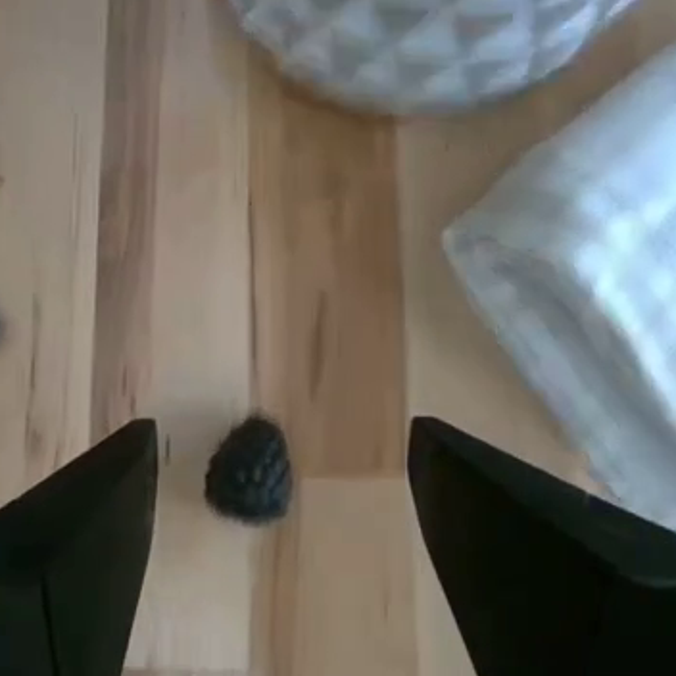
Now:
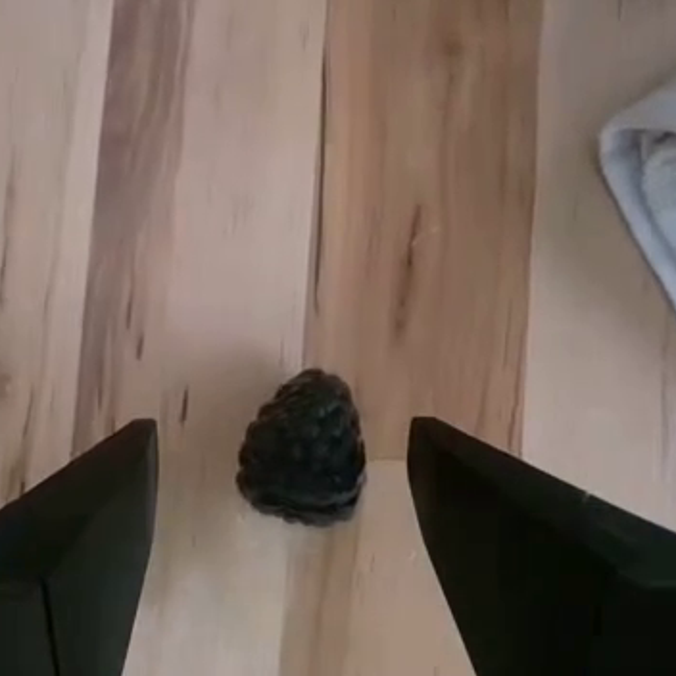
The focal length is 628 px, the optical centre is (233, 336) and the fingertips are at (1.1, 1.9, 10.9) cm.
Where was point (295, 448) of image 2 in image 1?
[245, 472]
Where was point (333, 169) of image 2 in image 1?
[260, 272]
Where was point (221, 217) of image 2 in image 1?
[184, 312]
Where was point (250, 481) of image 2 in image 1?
[215, 495]
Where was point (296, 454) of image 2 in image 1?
[245, 476]
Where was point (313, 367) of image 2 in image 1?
[256, 414]
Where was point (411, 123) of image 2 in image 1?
[313, 235]
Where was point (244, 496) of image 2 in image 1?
[211, 506]
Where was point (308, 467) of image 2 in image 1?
[256, 485]
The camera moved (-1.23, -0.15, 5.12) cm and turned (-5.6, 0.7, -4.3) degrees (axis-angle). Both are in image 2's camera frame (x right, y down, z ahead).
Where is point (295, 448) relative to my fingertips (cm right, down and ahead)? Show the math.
Same point in image 1: (245, 472)
Lens distortion: small
With the camera's turn undone = (245, 472) rotated by (5.6, -0.7, 4.3) degrees = (229, 409)
Shift in x = 229 - 295 = -66 px
Pixels from centre = 229 - 233 = -4 px
Depth = (focal length × move right - pixels from centre × move ahead) / shift = (628 × (-1.23) - (-4) × 5.12) / (-66) = (-772.44 - (-20.48)) / (-66) = -751.96 / (-66) = 11.4 cm
Right of the camera = (x - centre x) × depth / focal length = (295 - 233) × 11.4 / 628 = 1.1 cm
Down from the camera = (y - centre y) × depth / focal length = (448 - 336) × 11.4 / 628 = 2.0 cm
From the fingertips = (right, down, depth) - fingertips = (1.1, 2.0, 11.4) - (1.1, 1.9, 10.9) = (0.0, 0.1, 0.5) cm
Would closing now pinch that exact spot? yes
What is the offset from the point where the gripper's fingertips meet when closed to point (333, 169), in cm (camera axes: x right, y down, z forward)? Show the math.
Same point in image 1: (260, 272)
Lens distortion: small
With the camera's turn undone = (260, 272) rotated by (5.6, -0.7, 4.3) degrees = (260, 211)
Shift in x = 260 - 333 = -73 px
Pixels from centre = 260 - 233 = 27 px
Depth = (focal length × move right - pixels from centre × move ahead) / shift = (628 × (-1.23) - 27 × 5.12) / (-73) = (-772.44 - 138.24) / (-73) = -910.68 / (-73) = 12.5 cm
Right of the camera = (x - centre x) × depth / focal length = (333 - 233) × 12.5 / 628 = 2.0 cm
Down from the camera = (y - centre y) × depth / focal length = (169 - 336) × 12.5 / 628 = -3.3 cm
From the fingertips = (right, down, depth) - fingertips = (2.0, -3.3, 12.5) - (1.1, 1.9, 10.9) = (0.9, -5.2, 1.6) cm
Would closing now pinch that exact spot? no
